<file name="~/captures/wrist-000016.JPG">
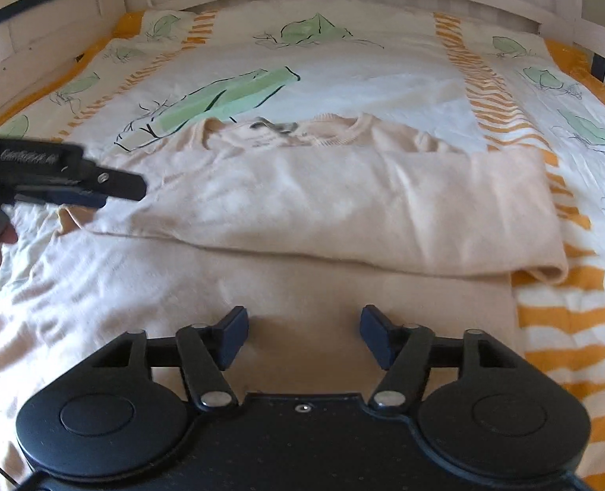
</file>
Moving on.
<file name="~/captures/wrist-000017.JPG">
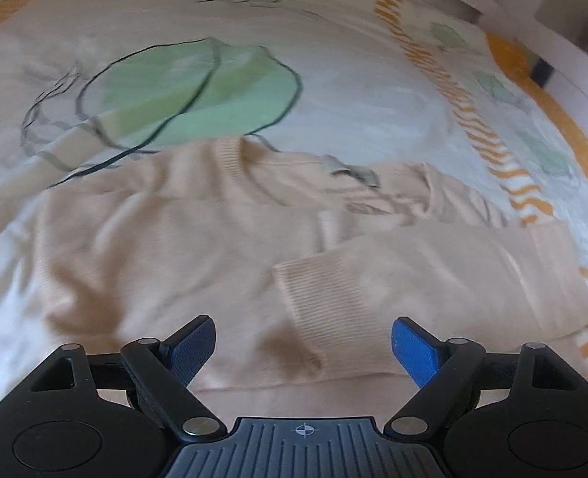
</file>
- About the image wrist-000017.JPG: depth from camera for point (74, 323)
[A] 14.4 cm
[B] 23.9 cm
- [A] 14.4 cm
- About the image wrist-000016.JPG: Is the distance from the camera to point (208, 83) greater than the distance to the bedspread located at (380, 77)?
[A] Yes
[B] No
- [A] Yes
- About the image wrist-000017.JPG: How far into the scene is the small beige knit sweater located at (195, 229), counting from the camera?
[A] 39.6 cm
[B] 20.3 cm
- [B] 20.3 cm
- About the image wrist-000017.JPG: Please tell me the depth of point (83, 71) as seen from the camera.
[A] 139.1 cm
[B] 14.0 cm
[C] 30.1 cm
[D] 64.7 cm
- [C] 30.1 cm
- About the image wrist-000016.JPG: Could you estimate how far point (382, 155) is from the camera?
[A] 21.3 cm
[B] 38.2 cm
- [A] 21.3 cm
